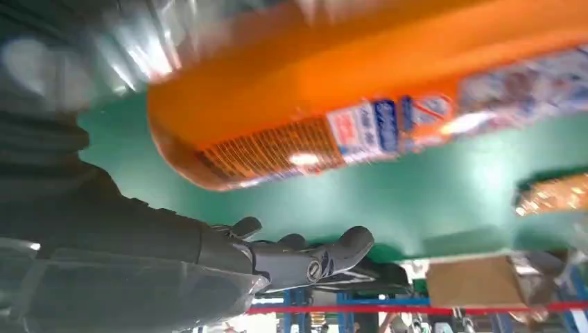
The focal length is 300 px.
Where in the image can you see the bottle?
[361, 91]

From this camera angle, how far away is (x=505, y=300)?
78.4cm
